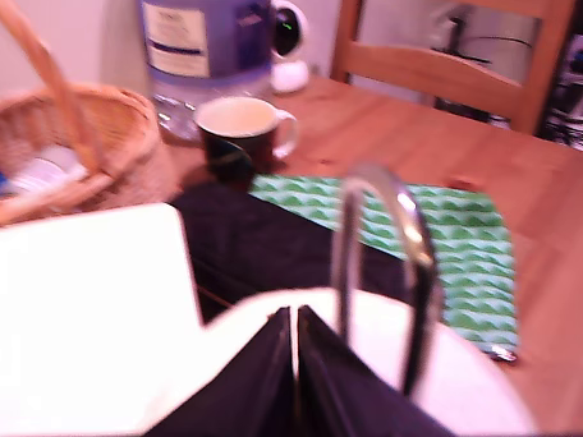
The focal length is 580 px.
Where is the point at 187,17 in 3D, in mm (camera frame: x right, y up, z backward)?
(-107, 206, -583)

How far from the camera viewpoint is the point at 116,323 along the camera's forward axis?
13.66 inches

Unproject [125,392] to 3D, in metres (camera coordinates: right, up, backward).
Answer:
(-0.093, -0.098, -0.328)

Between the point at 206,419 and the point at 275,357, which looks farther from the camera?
the point at 275,357

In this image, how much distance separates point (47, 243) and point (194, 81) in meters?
0.31

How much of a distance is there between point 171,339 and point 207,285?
9.3 cm

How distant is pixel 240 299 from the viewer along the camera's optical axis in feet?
1.38

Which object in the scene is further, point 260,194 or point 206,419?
point 260,194

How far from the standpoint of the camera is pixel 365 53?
878 mm

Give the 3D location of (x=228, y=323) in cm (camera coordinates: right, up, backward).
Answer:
(-1.8, -2.9, -16.1)

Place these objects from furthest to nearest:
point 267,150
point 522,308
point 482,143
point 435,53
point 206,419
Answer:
1. point 435,53
2. point 482,143
3. point 267,150
4. point 522,308
5. point 206,419

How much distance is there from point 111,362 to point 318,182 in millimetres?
251

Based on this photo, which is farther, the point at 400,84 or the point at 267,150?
the point at 400,84

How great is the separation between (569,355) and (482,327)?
6.4 centimetres

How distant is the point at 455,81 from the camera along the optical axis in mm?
817

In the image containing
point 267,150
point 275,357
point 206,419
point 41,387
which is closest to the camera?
point 206,419

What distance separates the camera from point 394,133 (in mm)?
701

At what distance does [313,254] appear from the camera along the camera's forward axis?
1.405ft

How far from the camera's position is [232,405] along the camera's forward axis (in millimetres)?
89

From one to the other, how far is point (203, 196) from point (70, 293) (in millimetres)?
154

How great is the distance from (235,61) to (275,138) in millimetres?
114

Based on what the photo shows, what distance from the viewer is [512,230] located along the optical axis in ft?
1.80

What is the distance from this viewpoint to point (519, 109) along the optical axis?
0.76 metres
